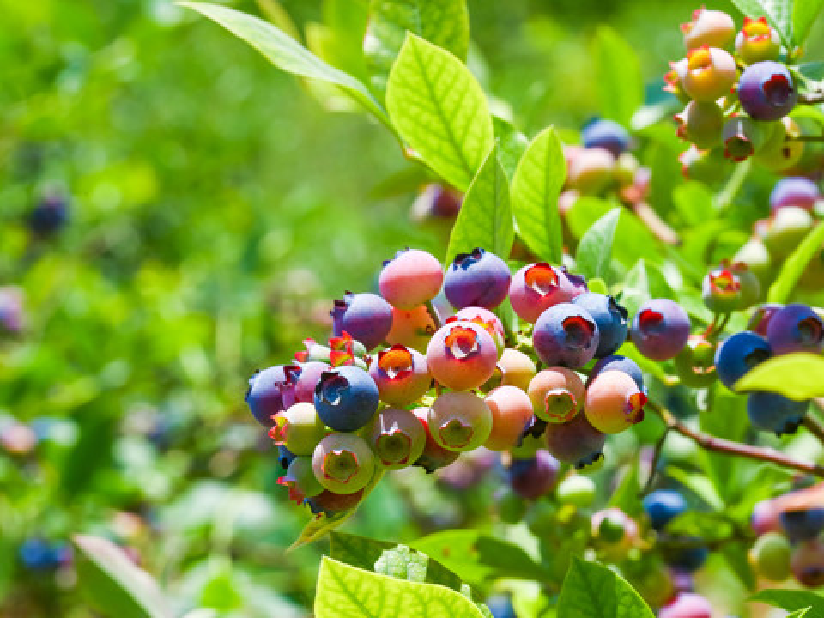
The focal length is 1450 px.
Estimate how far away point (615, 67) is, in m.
0.46
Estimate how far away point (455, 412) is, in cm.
27.0
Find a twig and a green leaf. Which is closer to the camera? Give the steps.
Twig: at (735, 445), depth ≈ 36.3 cm
Green leaf: at (440, 110), depth ≈ 32.8 cm
Comparison: 32.8 < 36.3
Closer to the camera: green leaf
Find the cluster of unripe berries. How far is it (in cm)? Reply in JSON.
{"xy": [459, 376], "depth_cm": 27.2}
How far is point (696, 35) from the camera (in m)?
0.32
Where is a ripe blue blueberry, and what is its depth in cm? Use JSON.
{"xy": [478, 280], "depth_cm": 29.1}
